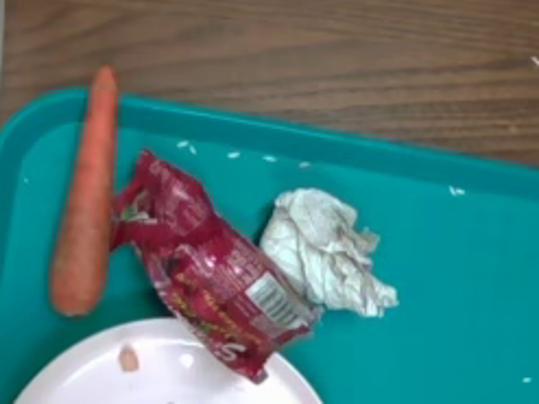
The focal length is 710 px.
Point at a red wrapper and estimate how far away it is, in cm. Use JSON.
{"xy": [221, 287], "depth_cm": 37.4}
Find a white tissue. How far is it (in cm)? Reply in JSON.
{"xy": [315, 243], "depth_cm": 36.4}
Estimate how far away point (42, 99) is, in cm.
36.8
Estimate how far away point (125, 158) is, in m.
0.387
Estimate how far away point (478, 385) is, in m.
0.412
